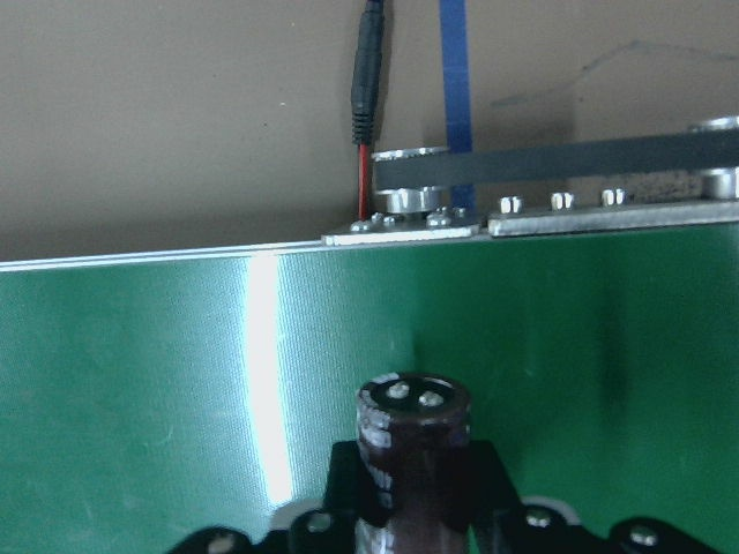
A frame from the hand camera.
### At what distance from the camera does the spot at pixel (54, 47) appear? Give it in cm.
24.7

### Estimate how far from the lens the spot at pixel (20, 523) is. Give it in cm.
21.9

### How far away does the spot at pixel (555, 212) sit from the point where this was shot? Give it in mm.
151

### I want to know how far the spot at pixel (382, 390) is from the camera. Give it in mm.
146

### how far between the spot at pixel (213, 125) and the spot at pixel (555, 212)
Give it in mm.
159

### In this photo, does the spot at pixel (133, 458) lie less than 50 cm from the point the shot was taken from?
Yes

